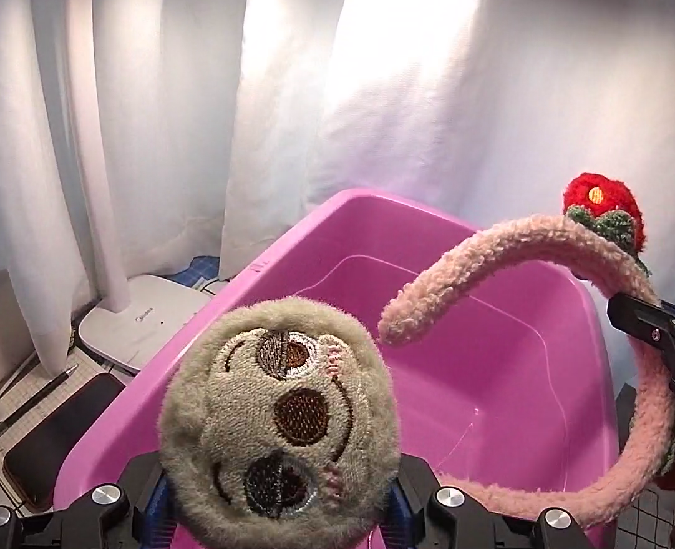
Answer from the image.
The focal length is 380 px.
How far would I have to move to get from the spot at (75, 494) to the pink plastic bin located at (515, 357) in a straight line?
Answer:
The distance is about 0.381 m.
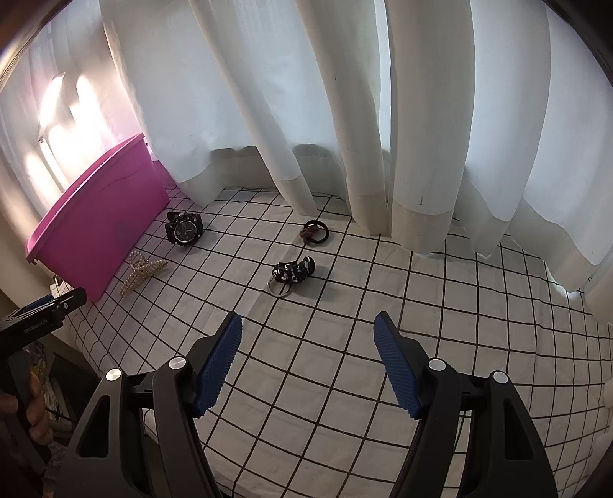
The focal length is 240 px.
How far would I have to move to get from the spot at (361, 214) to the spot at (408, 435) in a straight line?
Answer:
The distance is about 0.263 m.
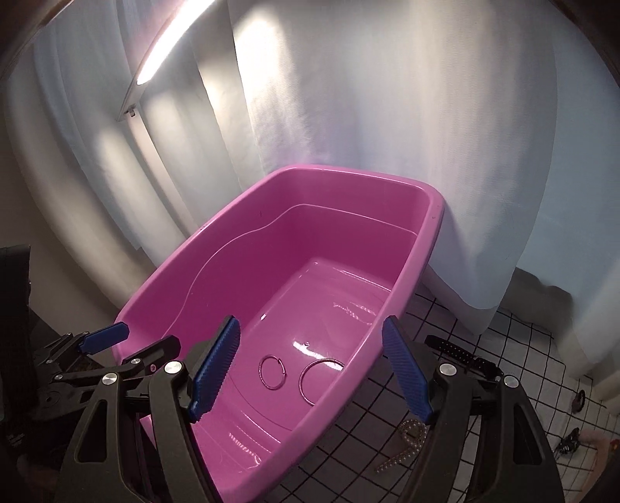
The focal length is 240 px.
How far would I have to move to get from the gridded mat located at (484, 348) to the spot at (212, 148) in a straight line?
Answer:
The distance is about 0.628 m.
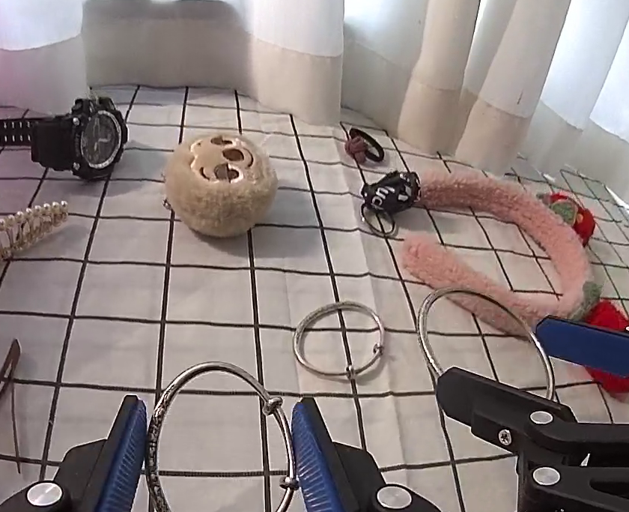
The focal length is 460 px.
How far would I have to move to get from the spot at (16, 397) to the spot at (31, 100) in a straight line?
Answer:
The distance is about 0.276 m.
